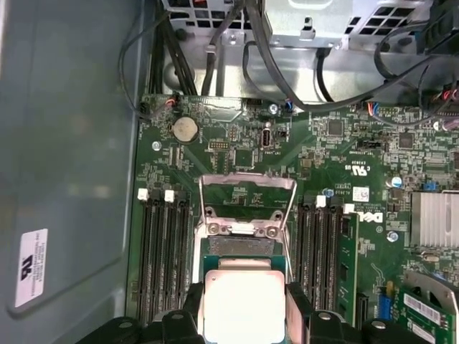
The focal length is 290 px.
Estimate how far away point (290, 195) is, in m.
0.22
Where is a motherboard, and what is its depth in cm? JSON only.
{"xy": [366, 175], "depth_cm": 23.0}
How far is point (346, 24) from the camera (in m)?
0.15
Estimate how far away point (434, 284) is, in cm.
17.4
